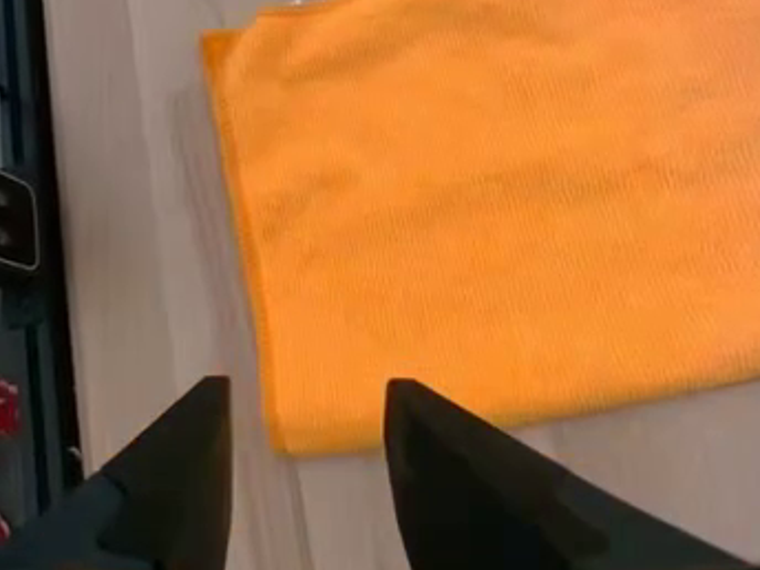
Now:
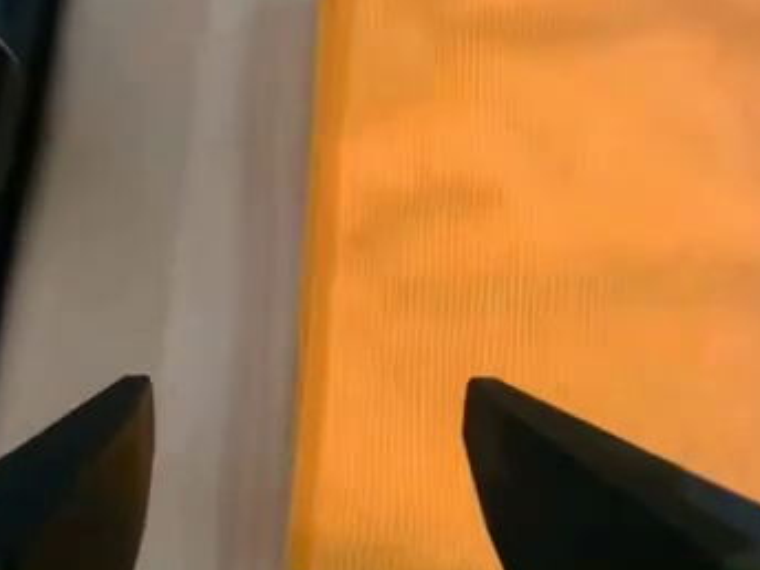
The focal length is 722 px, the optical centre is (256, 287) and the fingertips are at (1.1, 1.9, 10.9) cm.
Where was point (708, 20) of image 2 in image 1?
[450, 22]
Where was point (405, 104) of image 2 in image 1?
[274, 137]
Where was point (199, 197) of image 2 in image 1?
[168, 240]
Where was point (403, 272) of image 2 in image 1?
[302, 245]
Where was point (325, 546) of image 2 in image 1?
[289, 422]
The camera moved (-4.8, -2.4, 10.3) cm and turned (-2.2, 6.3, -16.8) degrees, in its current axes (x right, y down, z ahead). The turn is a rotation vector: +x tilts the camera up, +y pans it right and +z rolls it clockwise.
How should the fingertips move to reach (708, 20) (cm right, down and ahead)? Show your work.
Match in image 1: (450, 22)
Lens distortion: small
Corrected for the turn = (450, 22) rotated by (2.2, -6.3, 16.8) degrees = (441, 54)
Shift in x = 441 − 708 = -267 px
Pixels from centre = 441 − 256 = 185 px
Depth = (focal length × move right − pixels from centre × move ahead) ÷ shift = (722 × (-4.8) − 185 × 10.3) ÷ (-267) = (-3465.6 − 1905.5) ÷ (-267) = -5371.1 ÷ (-267) = 20.1 cm
Right of the camera = (x − centre x) × depth ÷ focal length = (708 − 256) × 20.1 ÷ 722 = 12.6 cm
Down from the camera = (y − centre y) × depth ÷ focal length = (20 − 287) × 20.1 ÷ 722 = -7.4 cm
From the fingertips = (right, down, depth) − fingertips = (12.6, -7.4, 20.1) − (1.1, 1.9, 10.9) = (11.5, -9.3, 9.2) cm
Between the fingers? no
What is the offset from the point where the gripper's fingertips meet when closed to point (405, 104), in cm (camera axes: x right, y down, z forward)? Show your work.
Match in image 1: (274, 137)
Lens distortion: small
Corrected for the turn = (274, 137) rotated by (2.2, -6.3, 16.8) degrees = (243, 108)
Shift in x = 243 − 405 = -162 px
Pixels from centre = 243 − 256 = -13 px
Depth = (focal length × move right − pixels from centre × move ahead) ÷ shift = (722 × (-4.8) − (-13) × 10.3) ÷ (-162) = (-3465.6 − (-133.9)) ÷ (-162) = -3331.7 ÷ (-162) = 20.6 cm
Right of the camera = (x − centre x) × depth ÷ focal length = (405 − 256) × 20.6 ÷ 722 = 4.3 cm
Down from the camera = (y − centre y) × depth ÷ focal length = (104 − 287) × 20.6 ÷ 722 = -5.2 cm
From the fingertips = (right, down, depth) − fingertips = (4.3, -5.2, 20.6) − (1.1, 1.9, 10.9) = (3.2, -7.1, 9.7) cm
Between the fingers? no
